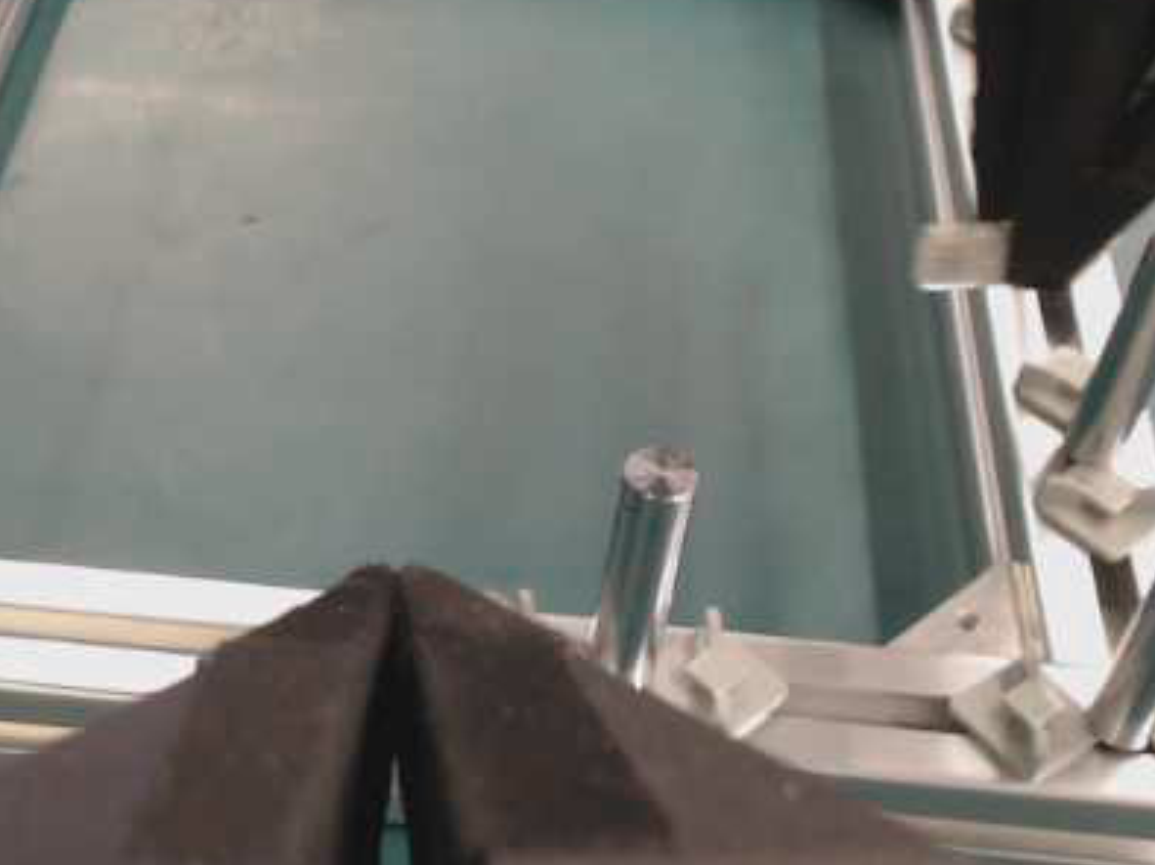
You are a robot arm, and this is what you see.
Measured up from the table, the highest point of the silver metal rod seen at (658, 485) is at 77 millimetres.
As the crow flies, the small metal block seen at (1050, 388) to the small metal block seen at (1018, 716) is 90 millimetres.
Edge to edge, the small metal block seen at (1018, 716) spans 20 millimetres.
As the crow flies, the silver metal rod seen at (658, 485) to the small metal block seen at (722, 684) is 50 millimetres.
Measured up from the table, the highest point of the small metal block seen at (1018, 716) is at 33 millimetres.
